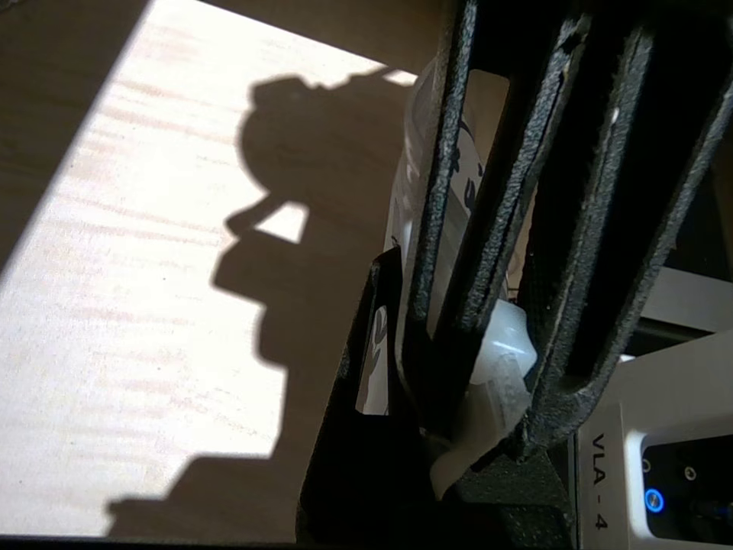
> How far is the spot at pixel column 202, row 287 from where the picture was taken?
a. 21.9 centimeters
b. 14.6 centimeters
a.
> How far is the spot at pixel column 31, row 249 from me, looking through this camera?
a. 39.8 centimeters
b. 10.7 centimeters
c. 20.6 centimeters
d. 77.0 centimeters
c.
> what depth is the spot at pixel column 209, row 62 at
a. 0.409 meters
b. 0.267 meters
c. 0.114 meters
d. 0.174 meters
b.
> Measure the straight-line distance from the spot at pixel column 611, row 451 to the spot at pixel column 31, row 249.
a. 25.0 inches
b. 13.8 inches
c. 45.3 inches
b.
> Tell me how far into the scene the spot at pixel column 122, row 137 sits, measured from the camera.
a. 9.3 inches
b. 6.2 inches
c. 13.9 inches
a.
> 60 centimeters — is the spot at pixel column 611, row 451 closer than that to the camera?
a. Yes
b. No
a.
